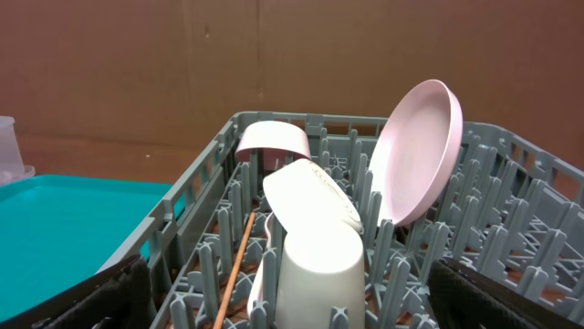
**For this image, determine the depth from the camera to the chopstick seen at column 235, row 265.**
Estimated at 0.309 meters.

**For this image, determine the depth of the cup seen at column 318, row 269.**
Estimated at 0.194 meters.

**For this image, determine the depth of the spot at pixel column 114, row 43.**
Estimated at 0.594 meters.

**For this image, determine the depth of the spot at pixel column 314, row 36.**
Estimated at 0.537 meters.

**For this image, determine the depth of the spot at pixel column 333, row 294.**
Estimated at 0.195 meters.

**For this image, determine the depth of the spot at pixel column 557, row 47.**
Estimated at 0.496 meters.

